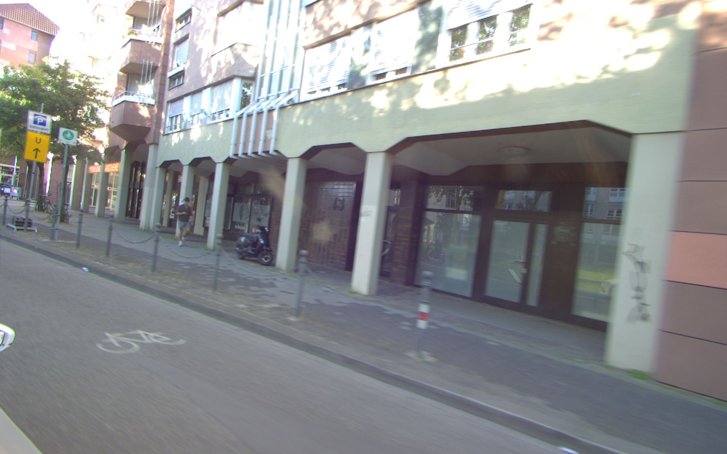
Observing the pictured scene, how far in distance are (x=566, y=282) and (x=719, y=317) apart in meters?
3.71

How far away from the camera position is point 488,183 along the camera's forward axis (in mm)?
9434

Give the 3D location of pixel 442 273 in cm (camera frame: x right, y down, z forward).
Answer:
(212, 95, 1017)

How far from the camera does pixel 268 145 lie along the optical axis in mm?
11524

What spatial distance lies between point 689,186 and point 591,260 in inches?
134

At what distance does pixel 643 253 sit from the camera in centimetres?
500

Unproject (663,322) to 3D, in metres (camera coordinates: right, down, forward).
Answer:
(3.81, 1.04, 4.76)

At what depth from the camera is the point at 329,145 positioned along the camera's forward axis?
9.54 metres

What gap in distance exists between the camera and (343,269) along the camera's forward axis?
12346 mm

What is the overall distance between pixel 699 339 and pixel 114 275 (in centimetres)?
949

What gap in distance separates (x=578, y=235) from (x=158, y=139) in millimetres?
18596

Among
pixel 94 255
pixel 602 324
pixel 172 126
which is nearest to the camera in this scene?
pixel 602 324

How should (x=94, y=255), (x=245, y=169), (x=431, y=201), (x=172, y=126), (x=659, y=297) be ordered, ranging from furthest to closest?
(x=172, y=126), (x=245, y=169), (x=431, y=201), (x=94, y=255), (x=659, y=297)

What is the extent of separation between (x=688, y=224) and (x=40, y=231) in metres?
17.3

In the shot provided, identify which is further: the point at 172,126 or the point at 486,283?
the point at 172,126

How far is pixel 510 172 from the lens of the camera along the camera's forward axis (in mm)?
9071

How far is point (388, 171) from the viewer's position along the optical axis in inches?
330

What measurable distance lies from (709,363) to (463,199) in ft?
30.0

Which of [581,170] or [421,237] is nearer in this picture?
[581,170]

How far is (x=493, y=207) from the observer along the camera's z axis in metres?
9.29

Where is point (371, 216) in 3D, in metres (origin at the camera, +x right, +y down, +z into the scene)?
(0.14, -0.46, 8.38)

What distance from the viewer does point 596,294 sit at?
25.3ft
